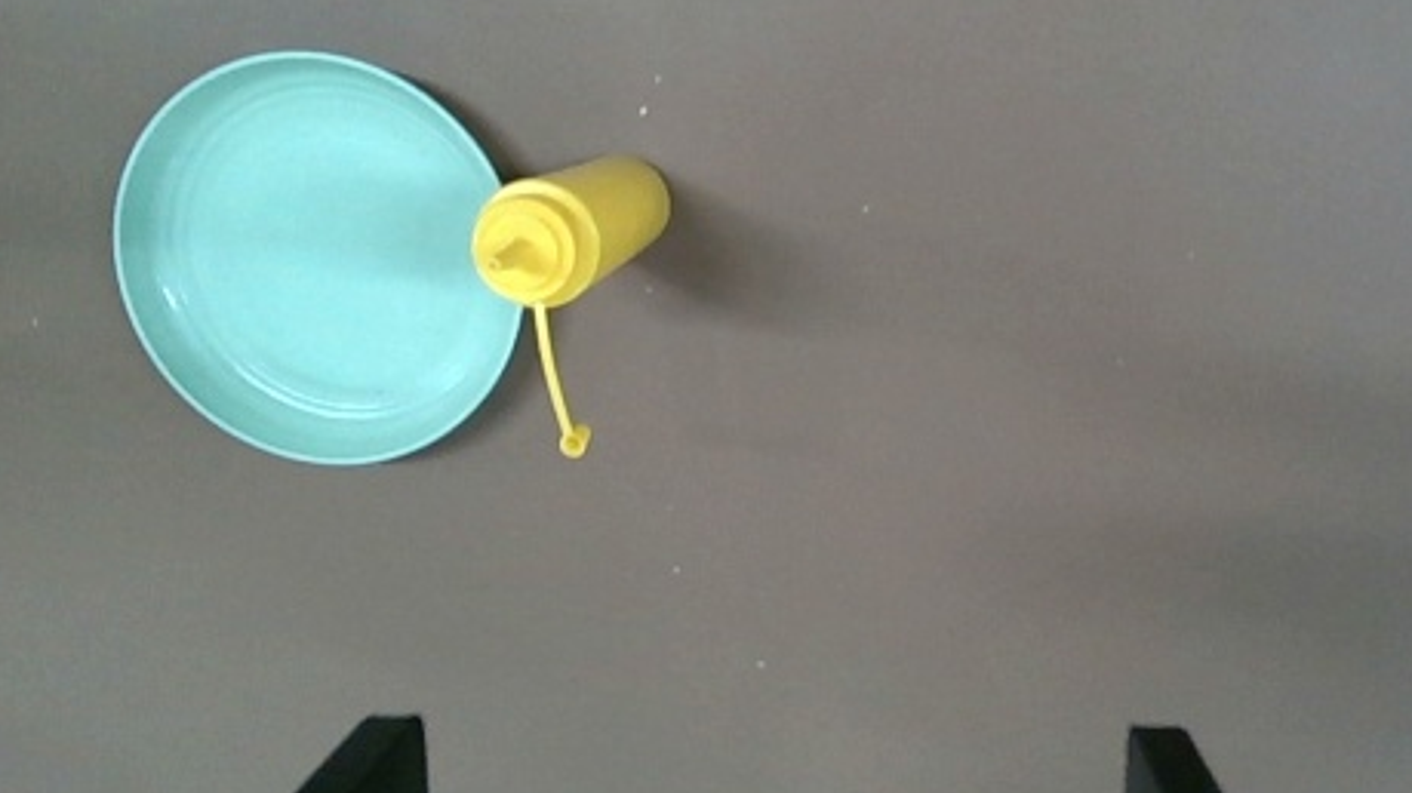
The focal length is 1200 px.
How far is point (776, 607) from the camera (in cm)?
61.6
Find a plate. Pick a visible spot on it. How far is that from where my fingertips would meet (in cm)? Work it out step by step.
Where the fingertips would meet: at (787, 751), depth ≈ 16.4 cm
Plate: at (299, 198), depth ≈ 57.5 cm
Ahead = object depth - fingertip depth = 57.5 - 16.4 = 41.1 cm
Right of the fingertips ≈ -26.4 cm
Down from the fingertips ≈ -11.8 cm
Total distance = sqrt(ahead^2 + right^2 + down^2) = sqrt(41.1^2 + (-26.4)^2 + (-11.8)^2) = 50.3 cm
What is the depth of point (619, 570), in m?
0.617
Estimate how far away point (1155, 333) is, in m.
0.574
